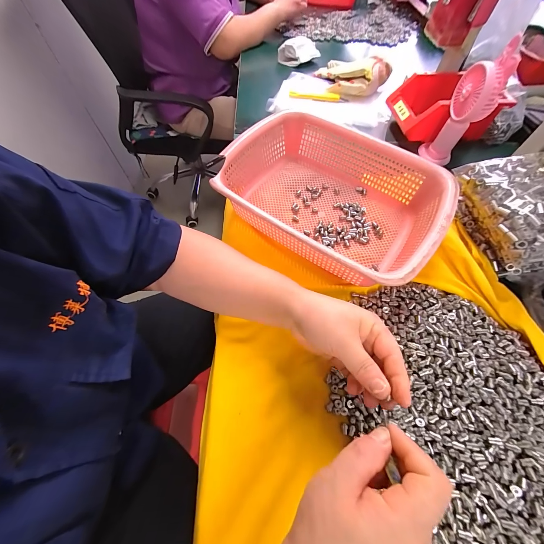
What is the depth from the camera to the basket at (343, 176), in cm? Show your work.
Edge pixels: (227, 145), (439, 245)
Real size across the line of sight ≈ 33.8 cm
Apparent size = sqrt((439 - 227)^2 + (245 - 145)^2) = 234 px
Focal length ≈ 250 px
Depth = focal length * real size / apparent size = 250 * 33.8 / 234 = 36.1 cm
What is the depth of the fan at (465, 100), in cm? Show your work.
Edge pixels: (522, 39), (418, 153)
Real size across the line of sight ≈ 25.9 cm
Apparent size = sqrt((522 - 418)^2 + (153 - 39)^2) = 154 px
Depth = focal length * real size / apparent size = 250 * 25.9 / 154 = 42.0 cm
